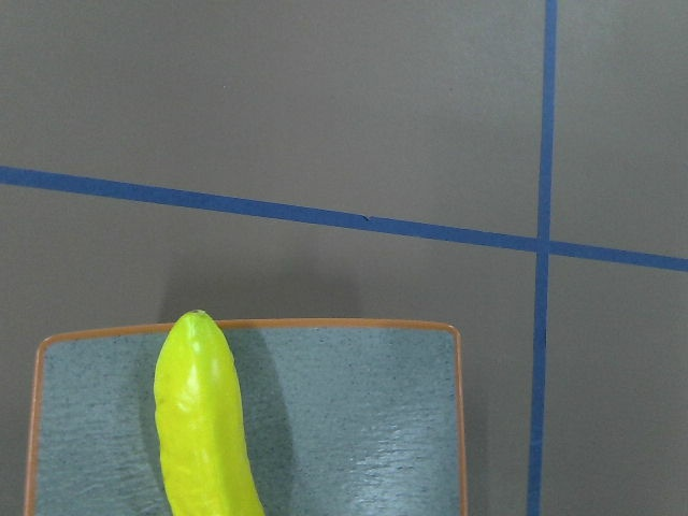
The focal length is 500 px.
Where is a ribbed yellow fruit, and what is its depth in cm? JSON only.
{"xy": [199, 416], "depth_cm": 22.7}
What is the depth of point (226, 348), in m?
0.240
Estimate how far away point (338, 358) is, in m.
0.268
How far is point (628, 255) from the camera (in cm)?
38.4
